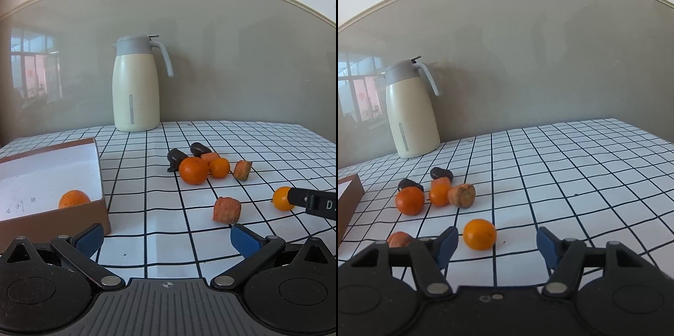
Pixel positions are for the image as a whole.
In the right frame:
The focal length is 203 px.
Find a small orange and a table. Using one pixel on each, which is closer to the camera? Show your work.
Small orange: pixel (480, 234), depth ≈ 18.2 cm
Table: pixel (597, 175), depth ≈ 28.4 cm
Depths: 18.2 < 28.4
Closer: small orange
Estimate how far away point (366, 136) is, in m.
0.595
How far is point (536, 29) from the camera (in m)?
0.474
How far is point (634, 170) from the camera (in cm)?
27.5
